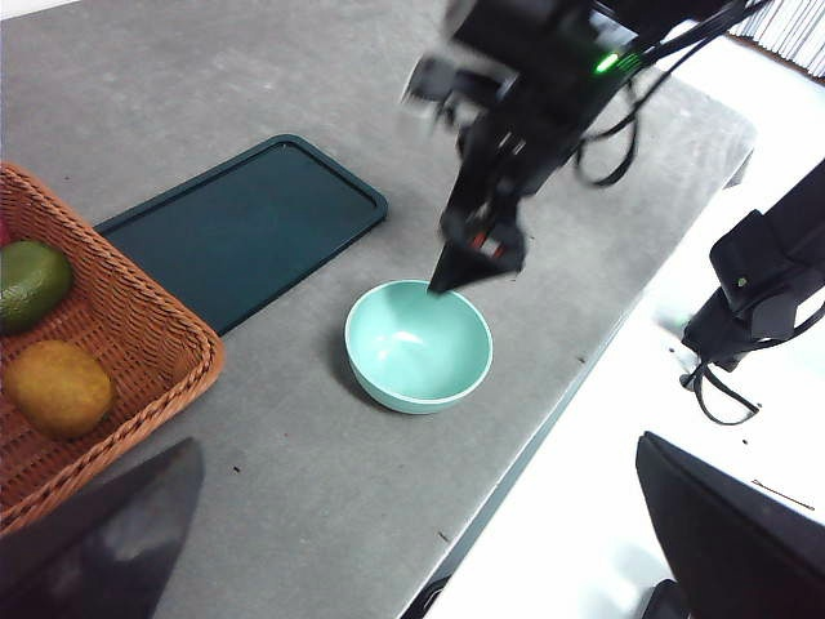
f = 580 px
The basket located at (141, 355), left of the hand or right of it? Answer in a sentence. Answer: The answer is left.
depth of the golden fruit located at (56, 387)
Report lengths in m. No need to be exact. Answer in a sentence. Answer: It's about 0.38 m away.
Forward distance along the gripper's pointing direction, fingertips to the basket located at (141, 355)? Report lengths in m. No need to be exact. Tell me briefly. Answer: 0.31 m from the fingertips.
How far must I translate sideways so my jaws align with the golden fruit located at (56, 387)? Report lengths in m. No need to be exact. Answer in a sentence. Answer: My estimate is 0.24 m to the left.
